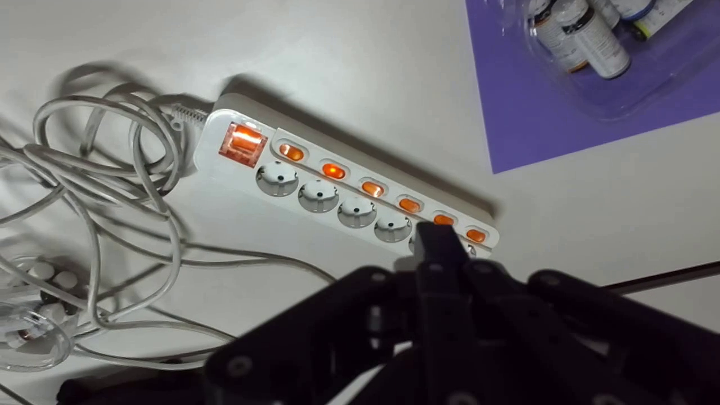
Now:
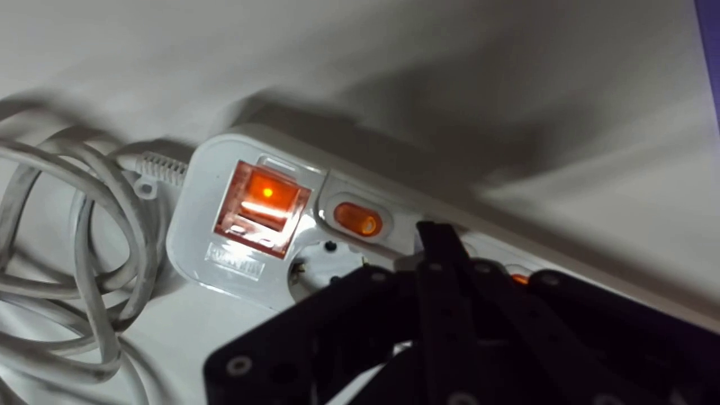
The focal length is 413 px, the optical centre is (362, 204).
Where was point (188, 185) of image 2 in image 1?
[204, 130]
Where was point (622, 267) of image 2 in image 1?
[432, 178]
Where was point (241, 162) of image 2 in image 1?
[232, 122]
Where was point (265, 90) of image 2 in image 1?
[243, 73]
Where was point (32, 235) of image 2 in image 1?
[103, 140]
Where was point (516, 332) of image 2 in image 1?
on the gripper
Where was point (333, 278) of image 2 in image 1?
[279, 176]
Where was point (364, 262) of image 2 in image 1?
[295, 172]
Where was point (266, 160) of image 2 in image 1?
[246, 122]
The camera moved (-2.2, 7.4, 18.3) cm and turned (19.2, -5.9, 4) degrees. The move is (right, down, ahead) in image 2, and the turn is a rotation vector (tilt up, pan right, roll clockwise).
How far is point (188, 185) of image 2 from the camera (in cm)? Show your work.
Match in image 1: (204, 130)
Lens distortion: small
Corrected for the turn = (204, 130) rotated by (-19.2, 5.9, -4) degrees = (251, 279)
Disparity in y = 279 - 185 = 94 px
Pixels from centre = 279 - 204 = 75 px
Depth = (focal length * move down - pixels from centre * move ahead) / disparity = (413 * 7.4 - 75 * 18.3) / 94 = (3056.2 - 1372.5) / 94 = 1683.7 / 94 = 17.9 cm
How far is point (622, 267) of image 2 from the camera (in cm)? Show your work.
Match in image 1: (432, 178)
Lens distortion: small
Corrected for the turn = (432, 178) rotated by (-19.2, 5.9, -4) degrees = (483, 314)
Disparity in x = 483 - 622 = -139 px
Pixels from centre = 483 - 362 = 121 px
Depth = (focal length * move right - pixels from centre * move ahead) / disparity = (413 * (-2.2) - 121 * 18.3) / (-139) = (-908.6 - 2214.3) / (-139) = -3122.9 / (-139) = 22.5 cm
